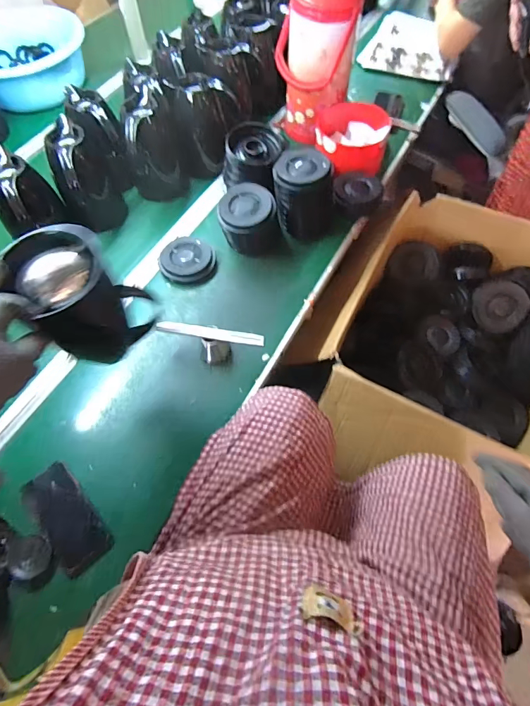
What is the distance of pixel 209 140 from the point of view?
0.952 m

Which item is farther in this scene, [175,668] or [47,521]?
[47,521]

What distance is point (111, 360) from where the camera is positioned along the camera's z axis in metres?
0.599

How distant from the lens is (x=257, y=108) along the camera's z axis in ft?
3.366

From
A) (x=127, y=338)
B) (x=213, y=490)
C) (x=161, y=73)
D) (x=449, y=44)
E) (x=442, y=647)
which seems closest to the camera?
(x=442, y=647)

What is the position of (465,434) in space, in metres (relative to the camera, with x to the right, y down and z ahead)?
(0.341, 0.139, 0.670)

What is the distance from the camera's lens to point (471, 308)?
100.3 centimetres

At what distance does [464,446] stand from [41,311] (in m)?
0.666

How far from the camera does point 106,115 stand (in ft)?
2.817

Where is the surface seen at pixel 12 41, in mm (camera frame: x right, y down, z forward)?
(-804, -990, 1252)

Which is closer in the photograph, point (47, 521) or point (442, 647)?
point (442, 647)

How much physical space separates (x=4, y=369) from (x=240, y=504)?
12.44 inches

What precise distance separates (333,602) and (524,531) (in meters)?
0.269

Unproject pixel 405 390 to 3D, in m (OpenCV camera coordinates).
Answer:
(0.323, 0.087, 0.904)

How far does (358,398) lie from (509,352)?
1.444 ft

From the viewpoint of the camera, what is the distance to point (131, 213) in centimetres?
95.0

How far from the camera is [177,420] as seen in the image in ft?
2.316

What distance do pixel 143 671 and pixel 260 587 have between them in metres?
0.113

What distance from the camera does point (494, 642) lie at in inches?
19.67

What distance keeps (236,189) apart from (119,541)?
0.683 m

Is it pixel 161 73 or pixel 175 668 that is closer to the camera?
pixel 175 668

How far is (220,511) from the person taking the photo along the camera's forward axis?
0.510 metres

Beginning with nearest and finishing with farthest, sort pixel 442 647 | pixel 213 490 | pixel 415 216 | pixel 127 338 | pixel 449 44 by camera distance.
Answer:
pixel 442 647, pixel 213 490, pixel 127 338, pixel 415 216, pixel 449 44
